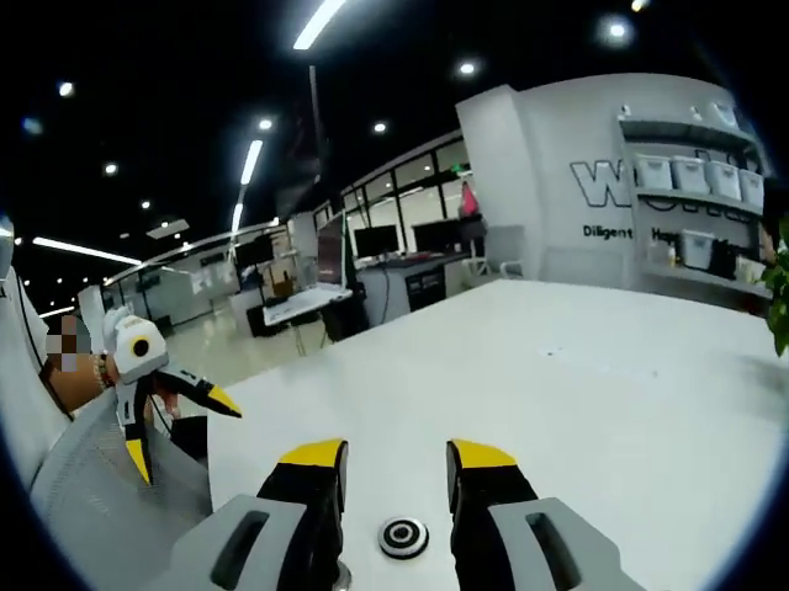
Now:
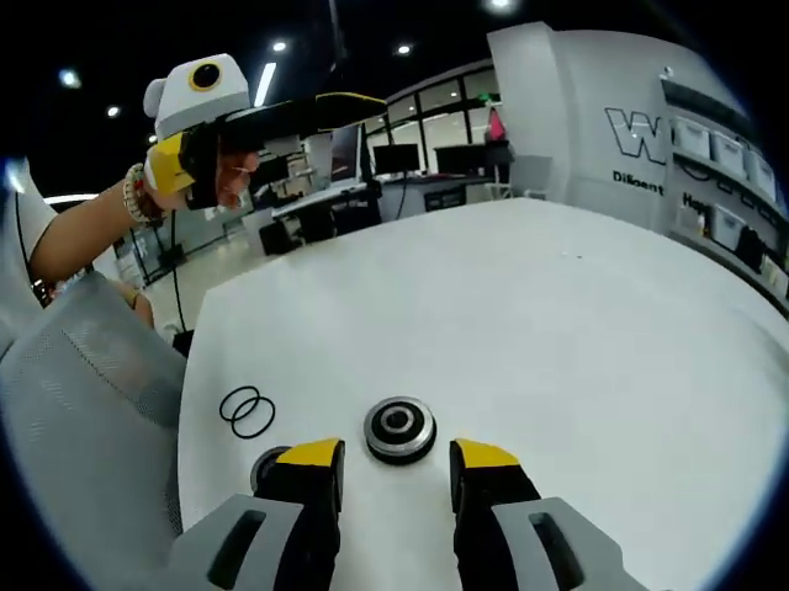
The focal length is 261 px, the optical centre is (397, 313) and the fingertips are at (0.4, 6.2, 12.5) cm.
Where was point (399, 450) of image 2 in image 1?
[404, 551]
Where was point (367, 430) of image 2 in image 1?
[381, 540]
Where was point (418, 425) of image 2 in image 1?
[416, 534]
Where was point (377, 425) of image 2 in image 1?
[387, 537]
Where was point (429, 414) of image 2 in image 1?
[424, 527]
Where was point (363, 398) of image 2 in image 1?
[372, 514]
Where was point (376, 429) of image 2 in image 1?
[386, 539]
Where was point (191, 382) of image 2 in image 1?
[218, 492]
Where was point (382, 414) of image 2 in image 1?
[390, 530]
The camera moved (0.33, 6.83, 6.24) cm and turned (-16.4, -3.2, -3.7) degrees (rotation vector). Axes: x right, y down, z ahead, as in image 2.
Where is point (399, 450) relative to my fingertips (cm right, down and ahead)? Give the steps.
Match in image 1: (404, 551)
Lens distortion: too large to triangulate
Depth: about 12.8 cm
Right of the camera: about 0.1 cm
Down from the camera: about 7.5 cm
From the fingertips = (right, down, depth) - fingertips = (0.1, 7.5, 12.8) - (0.4, 6.2, 12.5) = (-0.3, 1.3, 0.3) cm
Between the fingers? maybe
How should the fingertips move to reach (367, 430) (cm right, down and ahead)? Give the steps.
Match in image 1: (381, 540)
Lens distortion: too large to triangulate
Depth: about 14.1 cm
Right of the camera: about -1.7 cm
Down from the camera: about 6.8 cm
From the fingertips = (right, down, depth) - fingertips = (-1.7, 6.8, 14.1) - (0.4, 6.2, 12.5) = (-2.1, 0.6, 1.6) cm
Between the fingers? no
